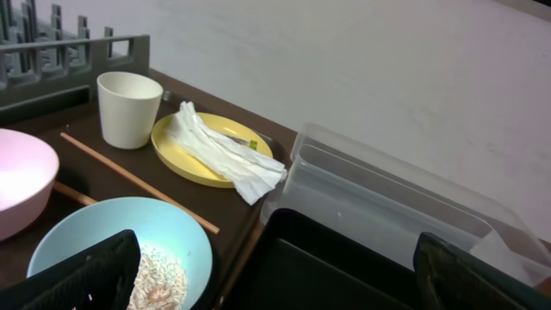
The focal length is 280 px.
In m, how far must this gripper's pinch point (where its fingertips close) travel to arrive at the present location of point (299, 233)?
0.244

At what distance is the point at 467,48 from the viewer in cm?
49.0

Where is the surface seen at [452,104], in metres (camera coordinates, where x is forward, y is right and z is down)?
(0.533, 0.345, -0.095)

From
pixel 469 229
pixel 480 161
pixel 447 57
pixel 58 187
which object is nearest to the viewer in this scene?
pixel 58 187

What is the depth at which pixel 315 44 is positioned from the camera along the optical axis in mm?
546

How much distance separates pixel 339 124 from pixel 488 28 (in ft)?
0.981

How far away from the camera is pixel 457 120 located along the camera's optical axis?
0.542 metres

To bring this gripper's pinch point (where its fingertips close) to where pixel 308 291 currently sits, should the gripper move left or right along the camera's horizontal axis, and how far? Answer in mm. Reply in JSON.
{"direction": "right", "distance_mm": 37}

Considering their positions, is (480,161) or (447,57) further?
(480,161)

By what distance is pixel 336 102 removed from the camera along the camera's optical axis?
0.584 meters

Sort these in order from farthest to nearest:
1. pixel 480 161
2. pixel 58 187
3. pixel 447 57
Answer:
pixel 480 161 → pixel 447 57 → pixel 58 187

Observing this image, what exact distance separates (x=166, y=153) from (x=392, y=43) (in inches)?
17.32

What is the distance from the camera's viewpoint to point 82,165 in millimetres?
324

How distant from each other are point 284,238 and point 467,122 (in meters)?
0.448

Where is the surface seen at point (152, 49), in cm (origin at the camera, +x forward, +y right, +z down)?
(62.5, -27.1, -23.5)

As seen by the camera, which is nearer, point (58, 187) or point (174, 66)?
point (58, 187)

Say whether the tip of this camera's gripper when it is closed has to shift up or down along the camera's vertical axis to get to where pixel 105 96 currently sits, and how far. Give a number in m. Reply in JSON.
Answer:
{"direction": "up", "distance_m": 0.103}

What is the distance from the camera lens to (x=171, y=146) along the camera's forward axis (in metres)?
0.413

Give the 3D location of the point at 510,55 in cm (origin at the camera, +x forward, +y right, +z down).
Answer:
(47.9, 41.1, -17.0)

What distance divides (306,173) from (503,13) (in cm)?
44.8

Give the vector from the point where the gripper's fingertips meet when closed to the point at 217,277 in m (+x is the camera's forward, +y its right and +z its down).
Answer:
(0.171, -0.053, 0.083)

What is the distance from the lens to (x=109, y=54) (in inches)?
17.17

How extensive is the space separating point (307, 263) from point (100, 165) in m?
0.273

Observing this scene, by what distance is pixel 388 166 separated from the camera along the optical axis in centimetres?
60.2

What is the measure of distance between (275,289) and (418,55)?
476 mm

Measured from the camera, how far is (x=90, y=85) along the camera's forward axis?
416mm

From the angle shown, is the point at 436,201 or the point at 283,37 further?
the point at 283,37
